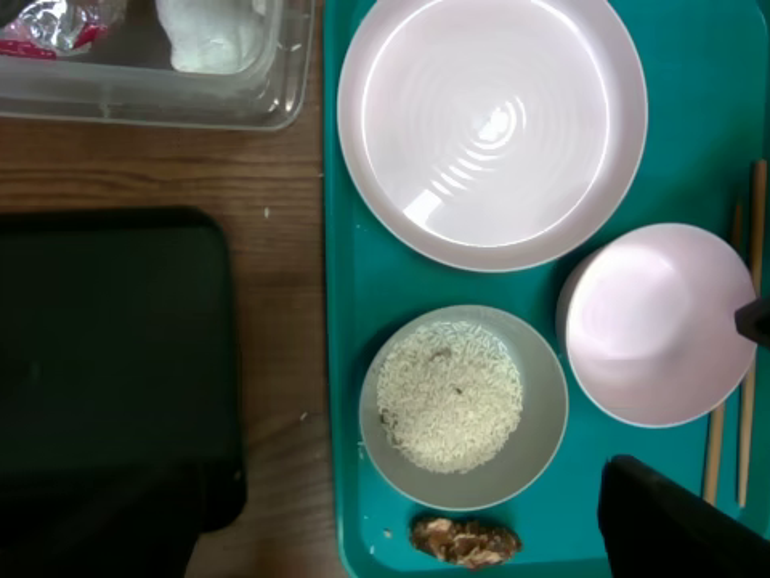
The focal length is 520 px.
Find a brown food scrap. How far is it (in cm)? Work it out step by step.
Pixel: (472, 545)
Edges: (412, 539), (520, 550)
Span in pixels = sqrt((520 - 412)^2 + (550 - 539)^2) = 109 px
Actual span: about 7.0 cm
Distance = focal length * actual span / span in pixels = 520 * 7.0 / 109 = 33.4 cm
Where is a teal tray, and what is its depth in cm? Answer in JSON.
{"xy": [721, 47], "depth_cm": 33.5}
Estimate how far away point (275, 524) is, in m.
0.342
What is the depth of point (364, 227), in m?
0.325
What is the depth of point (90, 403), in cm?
31.9
